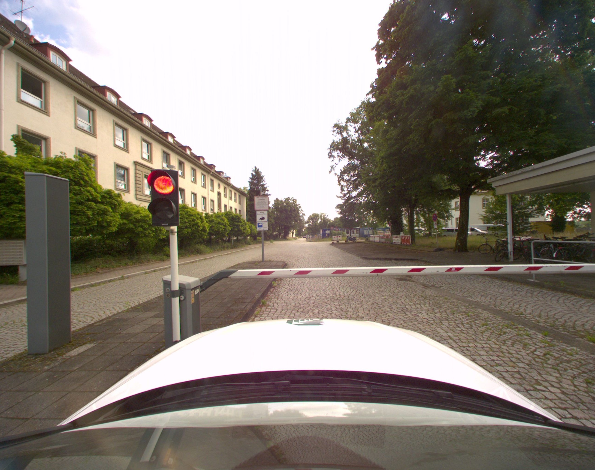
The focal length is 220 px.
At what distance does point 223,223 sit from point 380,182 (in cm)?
1807

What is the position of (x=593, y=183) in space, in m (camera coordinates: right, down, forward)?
(10.88, -1.88, 8.00)

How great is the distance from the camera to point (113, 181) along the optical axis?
720 inches

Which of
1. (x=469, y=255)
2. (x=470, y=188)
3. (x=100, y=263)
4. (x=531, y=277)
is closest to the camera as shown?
(x=531, y=277)

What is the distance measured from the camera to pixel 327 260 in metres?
14.2

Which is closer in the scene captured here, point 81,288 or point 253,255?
point 81,288

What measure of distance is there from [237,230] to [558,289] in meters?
29.1

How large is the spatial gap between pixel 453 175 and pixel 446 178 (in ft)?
1.86

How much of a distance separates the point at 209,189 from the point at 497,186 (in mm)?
35121

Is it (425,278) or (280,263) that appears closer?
(425,278)

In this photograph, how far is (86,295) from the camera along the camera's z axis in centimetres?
721

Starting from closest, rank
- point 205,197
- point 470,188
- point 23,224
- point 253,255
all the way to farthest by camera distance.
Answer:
point 23,224 < point 470,188 < point 253,255 < point 205,197

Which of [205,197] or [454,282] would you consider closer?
[454,282]

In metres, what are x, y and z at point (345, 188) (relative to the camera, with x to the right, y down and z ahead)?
(8.94, -8.57, 41.23)

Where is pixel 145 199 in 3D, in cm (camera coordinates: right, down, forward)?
(-1446, -333, 2167)

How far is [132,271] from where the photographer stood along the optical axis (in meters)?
11.7

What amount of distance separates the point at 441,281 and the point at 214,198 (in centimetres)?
3645

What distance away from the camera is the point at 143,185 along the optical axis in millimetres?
21445

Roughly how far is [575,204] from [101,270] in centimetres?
2680

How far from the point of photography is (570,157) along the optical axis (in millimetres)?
7052

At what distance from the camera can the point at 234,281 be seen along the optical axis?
22.1 ft

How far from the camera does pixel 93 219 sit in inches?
393

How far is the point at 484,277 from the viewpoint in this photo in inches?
299
